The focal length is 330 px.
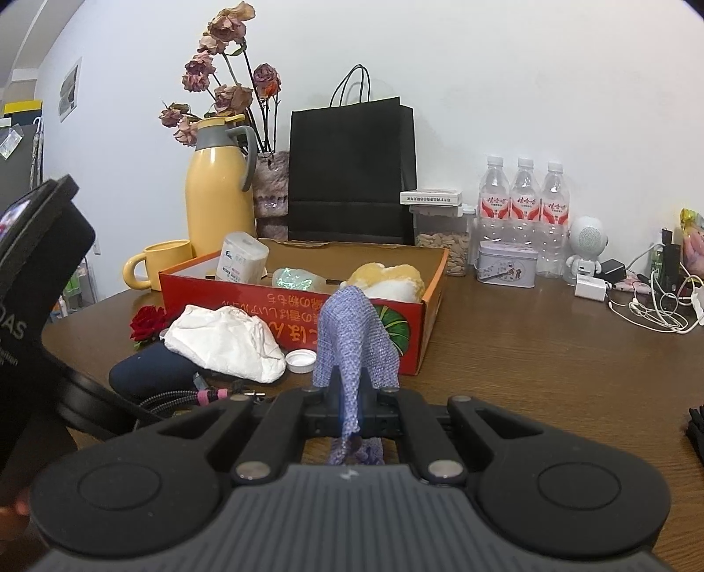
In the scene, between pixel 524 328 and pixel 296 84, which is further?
pixel 296 84

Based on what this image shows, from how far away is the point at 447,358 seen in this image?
1.027ft

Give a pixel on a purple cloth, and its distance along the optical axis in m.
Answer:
[353,348], 0.116 m

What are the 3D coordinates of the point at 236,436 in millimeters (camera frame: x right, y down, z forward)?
(-28, 35, 71)

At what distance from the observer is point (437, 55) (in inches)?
21.59

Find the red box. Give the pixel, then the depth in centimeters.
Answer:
[265,309], 31.6 centimeters

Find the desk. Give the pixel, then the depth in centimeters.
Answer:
[550,373], 27.3 centimeters

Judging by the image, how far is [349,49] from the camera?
0.613 meters

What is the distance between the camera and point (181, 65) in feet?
2.639

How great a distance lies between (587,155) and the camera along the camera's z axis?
0.495 m

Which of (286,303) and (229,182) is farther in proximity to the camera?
(229,182)

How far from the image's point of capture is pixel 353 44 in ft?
1.986

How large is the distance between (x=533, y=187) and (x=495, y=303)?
28.2 cm

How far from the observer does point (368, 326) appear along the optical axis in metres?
0.127

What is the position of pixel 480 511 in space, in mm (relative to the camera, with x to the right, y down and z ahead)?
(22, 37, 43)

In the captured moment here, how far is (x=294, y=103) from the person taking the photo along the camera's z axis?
2.334 ft

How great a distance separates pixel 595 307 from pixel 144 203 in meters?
1.400

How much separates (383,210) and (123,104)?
1.275m

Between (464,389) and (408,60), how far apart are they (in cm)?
67.0

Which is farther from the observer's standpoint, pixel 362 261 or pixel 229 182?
pixel 229 182
